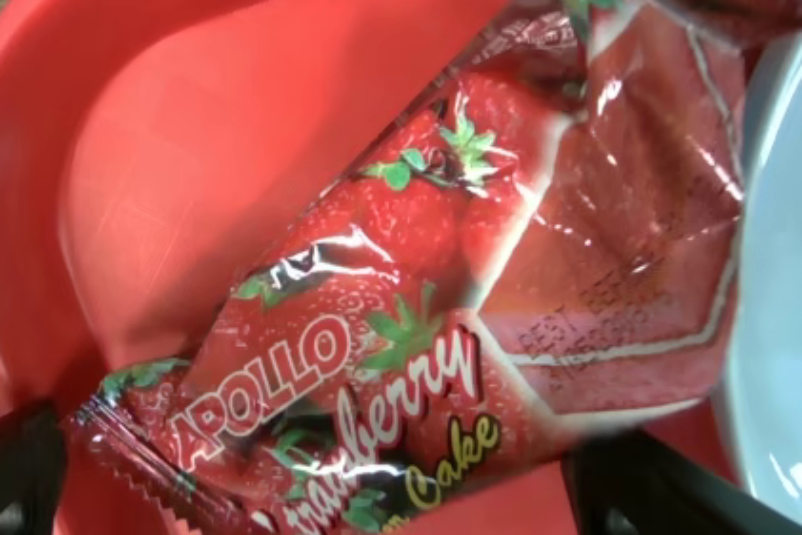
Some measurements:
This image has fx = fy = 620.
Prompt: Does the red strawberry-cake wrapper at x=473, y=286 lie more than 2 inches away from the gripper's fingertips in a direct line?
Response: No.

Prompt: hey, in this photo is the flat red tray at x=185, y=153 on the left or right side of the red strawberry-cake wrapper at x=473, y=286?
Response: left

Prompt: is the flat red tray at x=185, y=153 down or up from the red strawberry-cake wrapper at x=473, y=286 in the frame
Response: up

